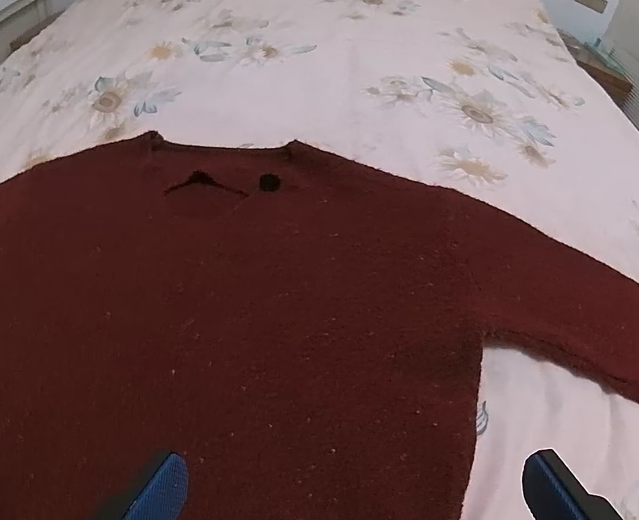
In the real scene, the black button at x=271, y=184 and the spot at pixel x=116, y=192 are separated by 16.6 centimetres, point to point.
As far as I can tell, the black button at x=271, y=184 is 38.9 centimetres from the camera.
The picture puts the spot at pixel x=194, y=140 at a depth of 45.7 centimetres.
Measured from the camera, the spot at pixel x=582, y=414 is 26.8 centimetres away.
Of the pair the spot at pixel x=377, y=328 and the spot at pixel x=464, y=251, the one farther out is the spot at pixel x=464, y=251.
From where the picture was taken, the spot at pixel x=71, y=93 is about 57.0 centimetres away.
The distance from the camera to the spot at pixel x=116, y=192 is 38.2 centimetres.
